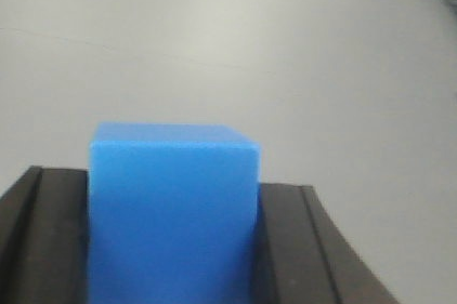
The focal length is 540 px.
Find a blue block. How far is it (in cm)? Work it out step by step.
Position in the image: (173, 188)
Opposite edges: (90, 216), (256, 216)
Size in the image = 256 - 90 = 166 px
Physical size ≈ 3.8 cm
Depth = focal length × physical size / size in the image = 540 × 3.8 / 166 = 12.4 cm
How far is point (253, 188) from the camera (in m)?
0.12
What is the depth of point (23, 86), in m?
1.59
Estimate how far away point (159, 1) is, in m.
2.06
